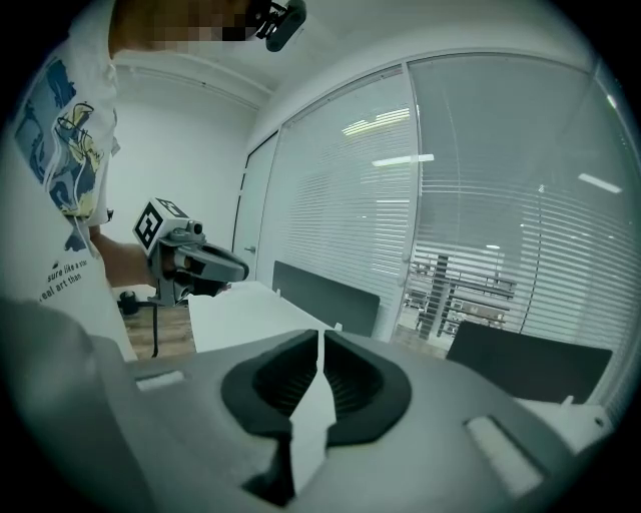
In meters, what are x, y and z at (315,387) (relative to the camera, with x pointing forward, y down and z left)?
(0.383, 0.409, 0.016)

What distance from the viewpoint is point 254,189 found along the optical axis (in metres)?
1.62

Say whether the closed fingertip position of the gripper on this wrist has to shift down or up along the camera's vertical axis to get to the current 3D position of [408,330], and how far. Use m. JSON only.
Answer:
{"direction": "down", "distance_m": 0.243}

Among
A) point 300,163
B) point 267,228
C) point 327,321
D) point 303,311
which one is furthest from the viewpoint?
point 267,228

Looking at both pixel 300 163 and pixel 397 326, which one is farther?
pixel 300 163

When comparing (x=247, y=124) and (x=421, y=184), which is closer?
(x=421, y=184)

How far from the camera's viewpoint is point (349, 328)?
66.6cm

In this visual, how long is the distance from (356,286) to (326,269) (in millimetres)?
197

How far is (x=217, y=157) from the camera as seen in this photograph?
1.77 meters

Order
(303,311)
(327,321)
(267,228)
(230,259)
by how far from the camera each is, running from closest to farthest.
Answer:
(230,259)
(327,321)
(303,311)
(267,228)

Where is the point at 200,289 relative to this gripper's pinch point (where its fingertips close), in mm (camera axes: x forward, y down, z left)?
(101, 2, 191)

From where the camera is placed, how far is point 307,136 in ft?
3.25

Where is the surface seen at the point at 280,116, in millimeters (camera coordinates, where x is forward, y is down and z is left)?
(1356, -1609, 466)

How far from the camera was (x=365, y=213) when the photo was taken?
676 millimetres

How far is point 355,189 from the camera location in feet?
2.35

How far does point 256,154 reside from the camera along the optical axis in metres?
1.72

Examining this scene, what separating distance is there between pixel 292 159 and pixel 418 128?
36.15 inches

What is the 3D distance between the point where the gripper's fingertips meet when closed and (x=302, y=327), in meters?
0.68

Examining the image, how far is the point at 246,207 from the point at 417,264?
1893 millimetres

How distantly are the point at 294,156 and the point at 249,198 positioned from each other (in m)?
0.93

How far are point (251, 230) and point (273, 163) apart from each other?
0.74m

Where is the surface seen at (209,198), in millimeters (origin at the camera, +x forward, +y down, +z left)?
(1811, -815, 1598)

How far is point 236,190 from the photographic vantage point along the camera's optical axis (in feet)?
6.70

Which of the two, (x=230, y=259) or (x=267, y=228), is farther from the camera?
(x=267, y=228)

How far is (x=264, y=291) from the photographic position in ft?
3.65

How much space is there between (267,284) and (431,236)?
1161 mm

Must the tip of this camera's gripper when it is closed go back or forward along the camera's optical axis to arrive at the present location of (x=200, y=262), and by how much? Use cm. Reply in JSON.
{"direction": "forward", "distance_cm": 6.2}
